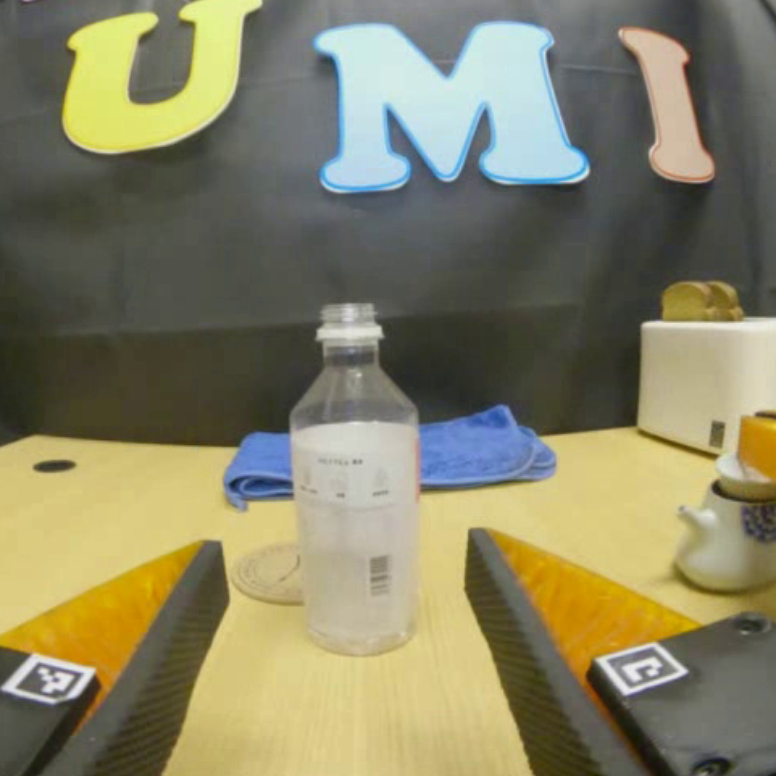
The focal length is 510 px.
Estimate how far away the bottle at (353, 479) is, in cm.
23.9
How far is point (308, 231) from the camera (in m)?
0.67
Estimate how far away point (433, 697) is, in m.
0.18
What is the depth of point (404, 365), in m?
0.67
